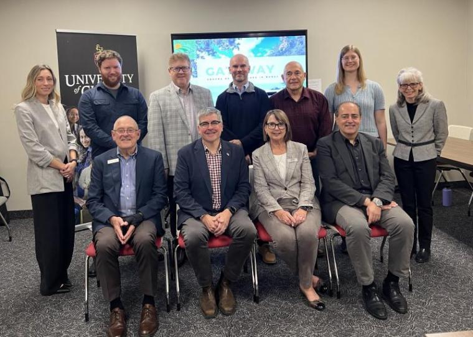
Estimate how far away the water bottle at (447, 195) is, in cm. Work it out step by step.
Edges: (446, 187), (446, 206)
Physical size ≈ 24.0 cm
Size in pixels = 206 - 187 = 19 px
Focal length ≈ 390 px
Depth = focal length · physical size / size in pixels = 390 · 24.0 / 19 = 492.6 cm
